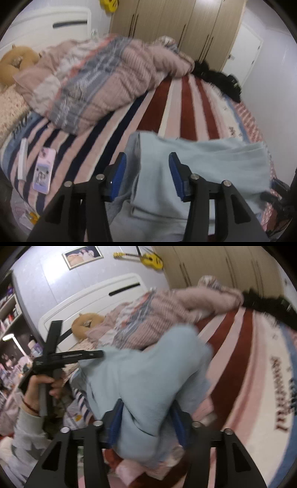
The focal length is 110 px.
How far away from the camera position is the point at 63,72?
1.233 ft

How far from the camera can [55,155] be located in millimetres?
244

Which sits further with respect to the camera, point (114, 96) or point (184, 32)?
point (184, 32)

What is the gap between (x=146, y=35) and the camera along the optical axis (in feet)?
4.817

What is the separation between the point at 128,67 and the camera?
16.99 inches

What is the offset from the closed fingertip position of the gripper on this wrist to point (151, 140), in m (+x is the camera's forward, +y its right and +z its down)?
(0.042, 0.006, -0.012)

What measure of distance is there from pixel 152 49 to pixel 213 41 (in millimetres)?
1643

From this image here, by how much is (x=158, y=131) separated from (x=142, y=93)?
20.7 cm

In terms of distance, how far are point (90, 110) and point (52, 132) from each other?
0.527 feet

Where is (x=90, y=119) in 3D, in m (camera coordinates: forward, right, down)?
(0.335, -0.187, -0.019)

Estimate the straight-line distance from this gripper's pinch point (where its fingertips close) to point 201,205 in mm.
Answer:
89

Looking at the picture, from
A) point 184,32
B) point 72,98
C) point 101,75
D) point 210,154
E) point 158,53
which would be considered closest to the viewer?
point 210,154

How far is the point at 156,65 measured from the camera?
56.3 cm

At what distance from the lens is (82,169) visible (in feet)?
0.812

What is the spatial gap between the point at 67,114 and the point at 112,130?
16.6 cm

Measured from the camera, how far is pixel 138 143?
163 mm

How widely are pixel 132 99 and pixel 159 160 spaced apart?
1.204 feet

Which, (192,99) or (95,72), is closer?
(95,72)

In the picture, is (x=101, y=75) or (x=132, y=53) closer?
(x=101, y=75)

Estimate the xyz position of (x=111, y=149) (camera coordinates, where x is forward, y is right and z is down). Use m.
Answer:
(0.314, -0.104, 0.071)

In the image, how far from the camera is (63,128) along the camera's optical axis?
0.974ft

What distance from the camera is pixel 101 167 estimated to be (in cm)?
27.0

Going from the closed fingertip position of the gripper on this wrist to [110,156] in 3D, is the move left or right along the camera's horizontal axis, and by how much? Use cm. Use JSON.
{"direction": "left", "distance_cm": 10.4}

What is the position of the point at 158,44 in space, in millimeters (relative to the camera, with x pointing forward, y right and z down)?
(846, 99, -737)

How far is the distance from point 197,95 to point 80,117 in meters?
0.663

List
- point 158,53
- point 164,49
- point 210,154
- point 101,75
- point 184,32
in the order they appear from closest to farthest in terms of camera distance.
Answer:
1. point 210,154
2. point 101,75
3. point 158,53
4. point 164,49
5. point 184,32

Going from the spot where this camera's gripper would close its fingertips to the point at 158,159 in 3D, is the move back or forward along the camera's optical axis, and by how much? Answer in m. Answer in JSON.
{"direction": "forward", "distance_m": 0.023}
